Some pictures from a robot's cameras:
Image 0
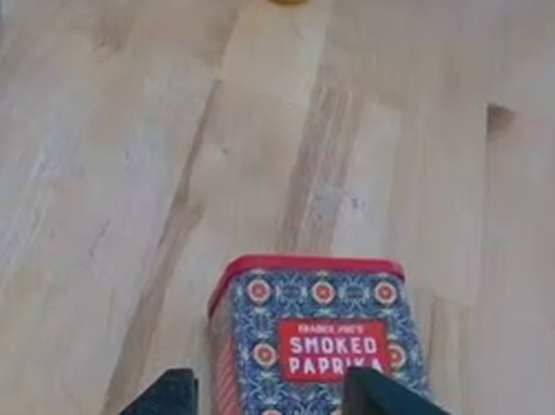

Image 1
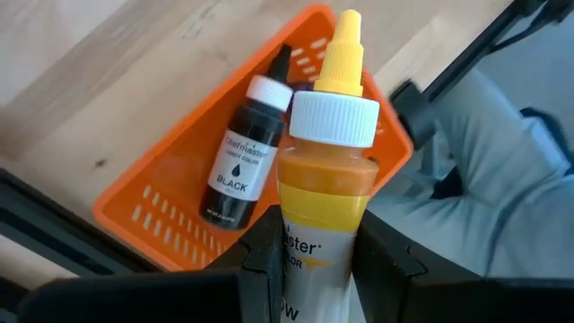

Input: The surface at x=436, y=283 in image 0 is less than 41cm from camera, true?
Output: yes
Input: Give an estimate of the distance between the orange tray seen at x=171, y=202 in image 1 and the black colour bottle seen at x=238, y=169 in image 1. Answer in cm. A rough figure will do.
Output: 5cm
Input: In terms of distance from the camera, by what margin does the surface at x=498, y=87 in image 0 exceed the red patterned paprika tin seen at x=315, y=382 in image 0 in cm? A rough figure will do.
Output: 18cm
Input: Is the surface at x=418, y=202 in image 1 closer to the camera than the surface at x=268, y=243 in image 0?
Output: no
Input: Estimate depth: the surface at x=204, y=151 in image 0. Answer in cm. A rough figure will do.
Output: 32cm
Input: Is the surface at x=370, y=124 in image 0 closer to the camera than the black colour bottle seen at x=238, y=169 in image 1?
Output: no
